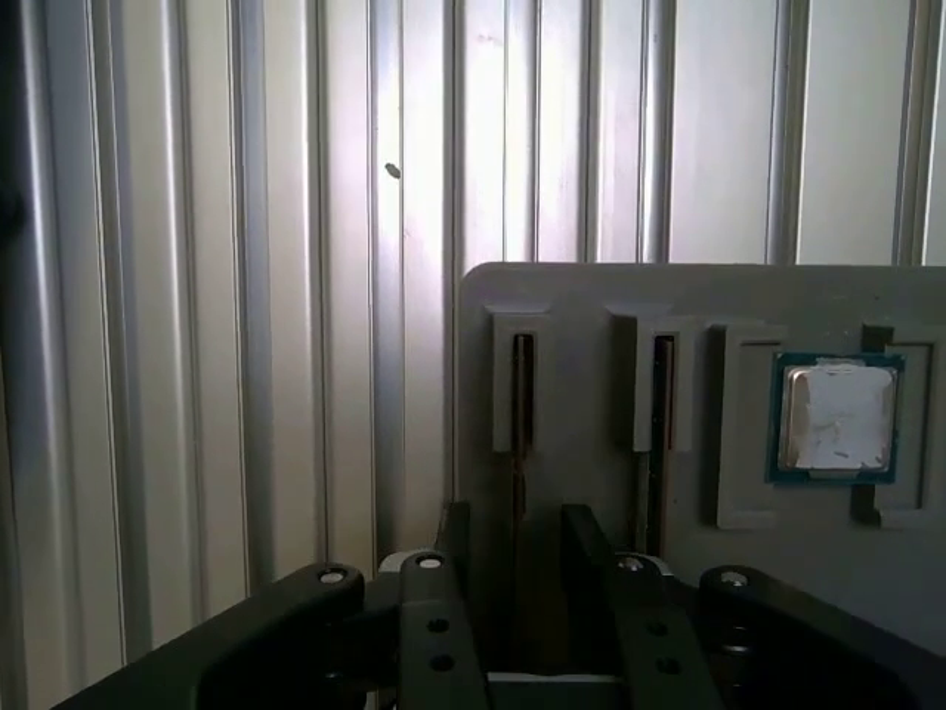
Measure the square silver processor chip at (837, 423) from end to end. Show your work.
Actual size ≈ 3.3 cm
Endpoints: (835, 475), (841, 360)
Apparent size = sqrt((841 - 835)^2 + (475 - 360)^2) = 115 px
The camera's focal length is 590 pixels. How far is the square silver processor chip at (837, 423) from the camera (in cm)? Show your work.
Distance = focal length * actual size / apparent size = 590 * 3.3 / 115 = 16.9 cm
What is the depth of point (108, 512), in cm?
18.0
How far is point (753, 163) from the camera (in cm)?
17.3
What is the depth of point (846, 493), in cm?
17.4
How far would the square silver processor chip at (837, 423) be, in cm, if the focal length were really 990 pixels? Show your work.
Distance = focal length * actual size / apparent size = 990 * 3.3 / 115 = 28.4 cm
